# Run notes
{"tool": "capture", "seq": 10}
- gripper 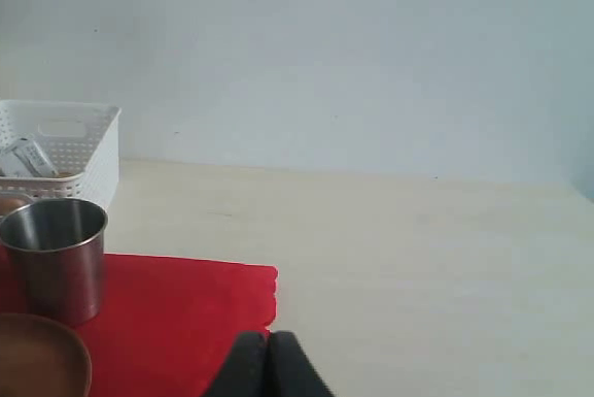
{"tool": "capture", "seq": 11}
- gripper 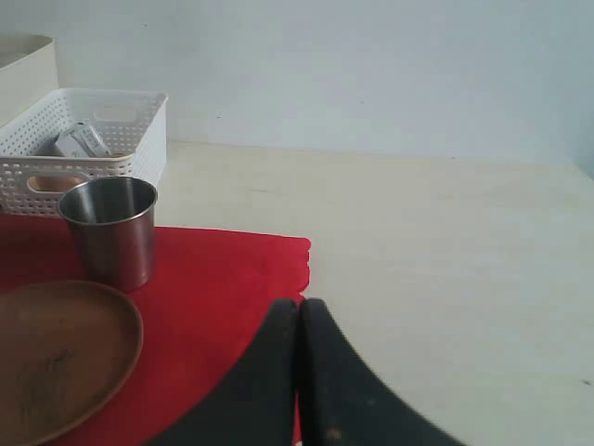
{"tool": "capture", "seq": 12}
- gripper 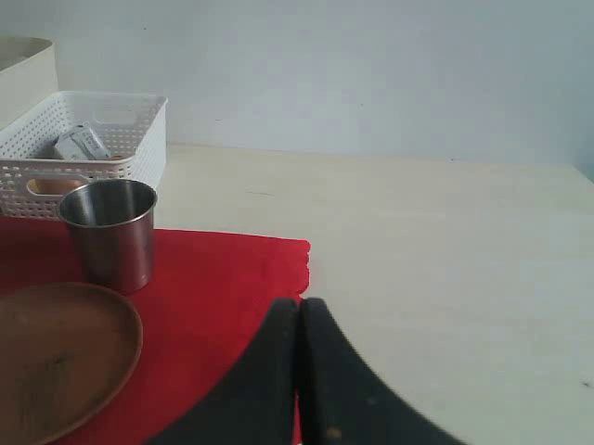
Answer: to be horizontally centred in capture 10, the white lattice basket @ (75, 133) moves right.
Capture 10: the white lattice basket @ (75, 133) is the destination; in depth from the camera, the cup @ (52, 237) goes farther
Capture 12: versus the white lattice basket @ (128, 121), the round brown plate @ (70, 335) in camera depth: closer
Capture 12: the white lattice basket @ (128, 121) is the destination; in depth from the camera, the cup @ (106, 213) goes farther
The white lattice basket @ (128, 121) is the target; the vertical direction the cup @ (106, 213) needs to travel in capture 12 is up.
